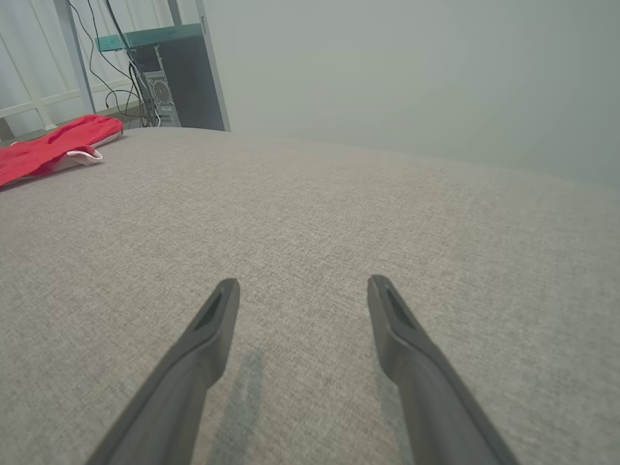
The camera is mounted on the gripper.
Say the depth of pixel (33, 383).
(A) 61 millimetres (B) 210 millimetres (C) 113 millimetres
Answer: (C) 113 millimetres
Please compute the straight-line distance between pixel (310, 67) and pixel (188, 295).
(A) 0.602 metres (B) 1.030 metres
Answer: (A) 0.602 metres
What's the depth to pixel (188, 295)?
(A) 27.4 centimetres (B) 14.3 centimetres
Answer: (B) 14.3 centimetres
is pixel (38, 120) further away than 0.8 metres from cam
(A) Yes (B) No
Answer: (A) Yes
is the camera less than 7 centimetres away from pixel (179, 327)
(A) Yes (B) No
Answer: (B) No
